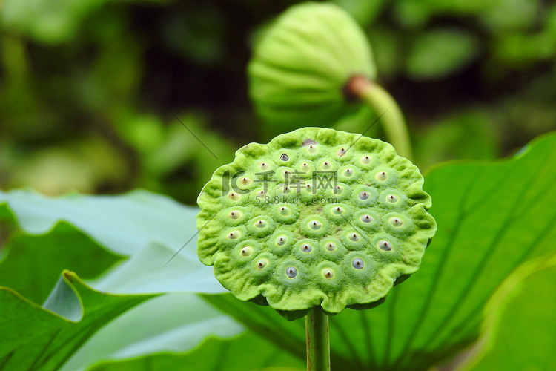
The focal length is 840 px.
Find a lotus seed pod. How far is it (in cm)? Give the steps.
Location: (314, 221)
Endpoints: (199, 232), (428, 212)
Size in the image = √((428 − 199)² + (232 − 212)²) = 230 px
Actual size ≈ 10.5 cm
Distance from the camera = focal length × actual size ÷ size in the image = 840 × 10.5 ÷ 230 = 38.3 cm
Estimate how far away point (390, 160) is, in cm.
40.2
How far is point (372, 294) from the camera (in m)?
0.370
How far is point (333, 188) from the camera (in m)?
0.393
